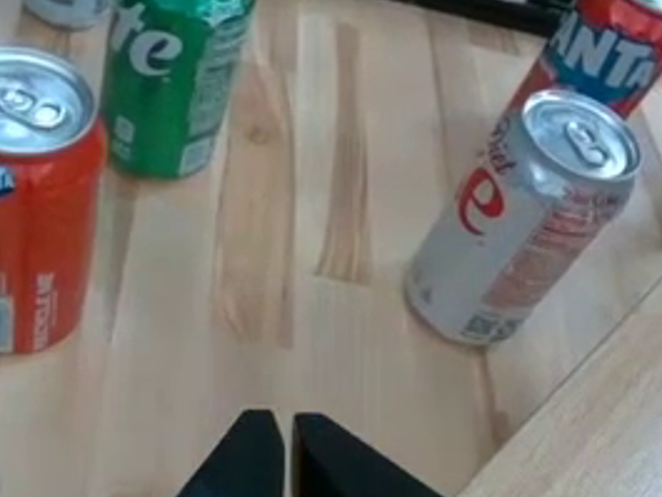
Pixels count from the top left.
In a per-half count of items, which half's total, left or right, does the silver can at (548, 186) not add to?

left

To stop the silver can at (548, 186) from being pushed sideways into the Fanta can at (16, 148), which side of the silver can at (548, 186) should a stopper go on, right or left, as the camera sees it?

left

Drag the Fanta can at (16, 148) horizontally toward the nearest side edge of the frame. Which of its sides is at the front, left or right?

left

